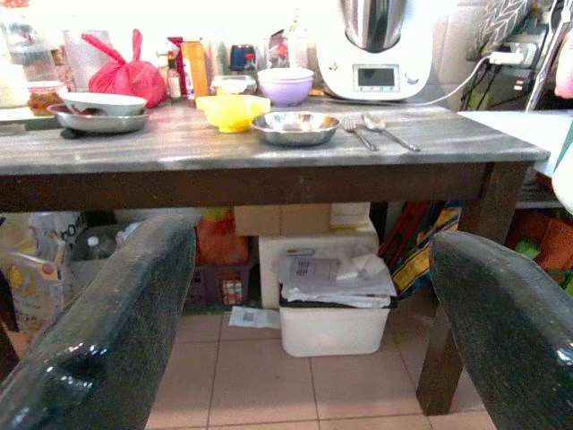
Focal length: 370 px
Input: Which is nearer to the camera, would you say: the surface at (12,136) or the surface at (305,34)? Answer in a sentence.
Output: That's the surface at (12,136).
Input: Is it the surface at (154,99) or the surface at (556,311) that's farther from the camera? Answer in a sentence.
Output: The more distant is the surface at (154,99).
Input: How far from the camera would you say the surface at (303,226) is (metres)? A rough figure will do. Tell me briefly.
Output: Roughly 1.15 m.
